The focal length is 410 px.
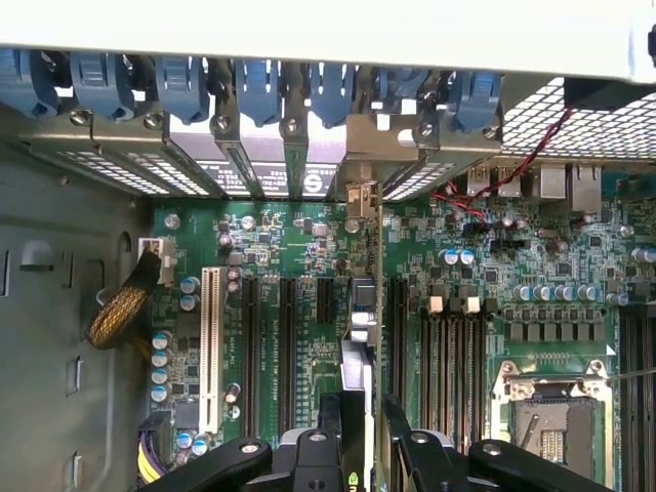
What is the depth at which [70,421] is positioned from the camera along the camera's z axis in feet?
0.514

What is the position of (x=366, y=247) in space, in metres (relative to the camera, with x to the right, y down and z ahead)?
(0.022, -0.002, 0.232)

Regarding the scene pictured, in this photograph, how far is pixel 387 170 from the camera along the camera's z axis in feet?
0.469

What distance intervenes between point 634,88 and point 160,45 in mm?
105

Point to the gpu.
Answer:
(358,339)

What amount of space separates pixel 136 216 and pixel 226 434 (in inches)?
5.06

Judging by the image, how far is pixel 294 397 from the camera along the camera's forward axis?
0.737 ft

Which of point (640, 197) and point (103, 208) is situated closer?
point (103, 208)

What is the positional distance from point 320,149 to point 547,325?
0.184 metres

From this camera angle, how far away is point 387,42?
3.13 inches

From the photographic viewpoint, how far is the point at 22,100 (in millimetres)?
104

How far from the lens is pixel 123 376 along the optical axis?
0.658ft

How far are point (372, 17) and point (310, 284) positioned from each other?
0.539 ft

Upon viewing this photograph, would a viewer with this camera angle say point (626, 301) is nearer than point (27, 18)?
No

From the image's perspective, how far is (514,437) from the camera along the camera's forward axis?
23.3cm

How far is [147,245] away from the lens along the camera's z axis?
201 millimetres

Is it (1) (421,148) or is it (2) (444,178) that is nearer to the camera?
(1) (421,148)

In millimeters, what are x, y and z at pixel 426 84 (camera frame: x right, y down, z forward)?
(29, -49, 118)
